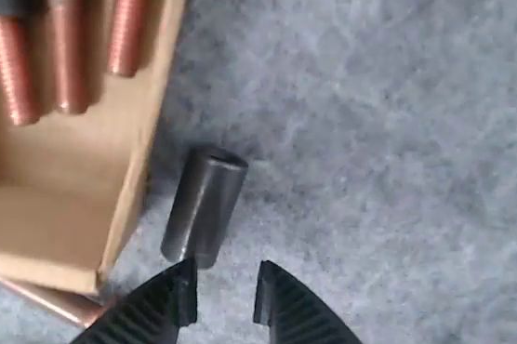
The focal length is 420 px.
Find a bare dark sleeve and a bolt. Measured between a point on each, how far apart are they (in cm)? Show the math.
Bare dark sleeve: at (205, 207), depth ≈ 12.8 cm
Bolt: at (59, 302), depth ≈ 14.4 cm
Difference across the image ≈ 6.0 cm
Depth difference = 14.4 - 12.8 = 1.6 cm
Distance = √(difference across the image² + depth difference²) = √(6.0² + 1.6²) = 6.2 cm
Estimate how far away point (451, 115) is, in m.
0.13
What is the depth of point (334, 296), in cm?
14.7
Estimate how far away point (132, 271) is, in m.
0.15
